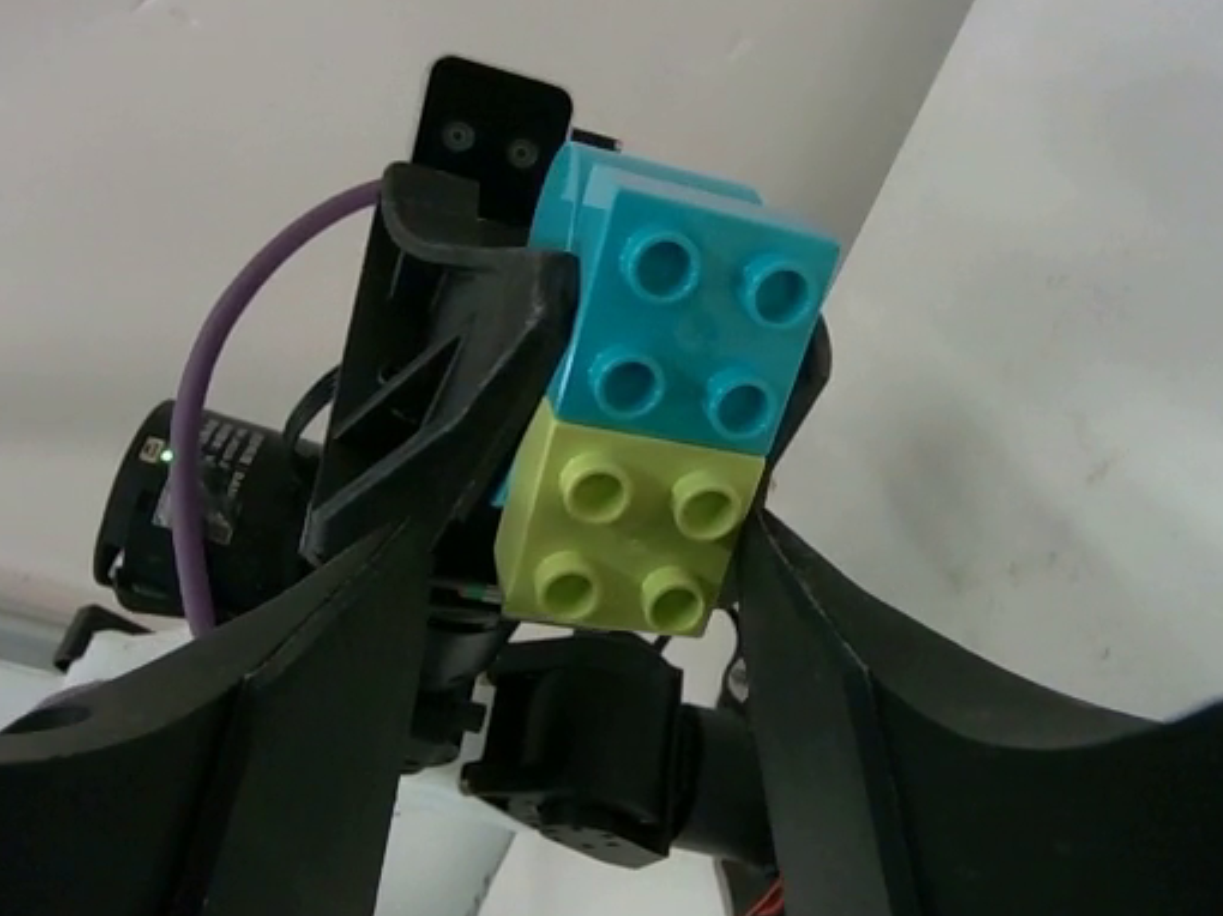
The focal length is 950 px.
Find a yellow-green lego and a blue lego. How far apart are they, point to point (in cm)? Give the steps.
Yellow-green lego: pixel (619, 521), depth ≈ 13.5 cm
Blue lego: pixel (699, 291), depth ≈ 12.3 cm
Difference in the image plane ≈ 3.3 cm
Depth difference = 13.5 − 12.3 = 1.2 cm
Distance = √(difference in the image plane² + depth difference²) = √(3.3² + 1.2²) = 3.5 cm
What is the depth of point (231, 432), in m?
0.268
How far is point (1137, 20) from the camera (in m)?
0.388
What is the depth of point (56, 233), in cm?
58.9
